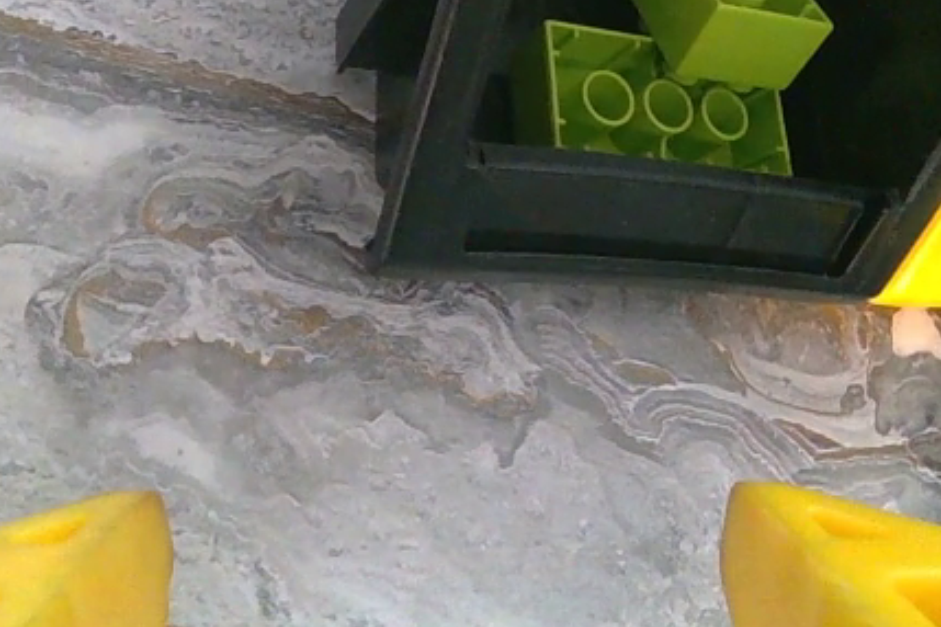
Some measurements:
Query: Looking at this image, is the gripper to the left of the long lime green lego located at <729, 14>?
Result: Yes
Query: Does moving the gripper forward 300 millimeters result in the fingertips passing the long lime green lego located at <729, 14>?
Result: Yes
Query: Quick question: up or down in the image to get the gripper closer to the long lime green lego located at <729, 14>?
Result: Up
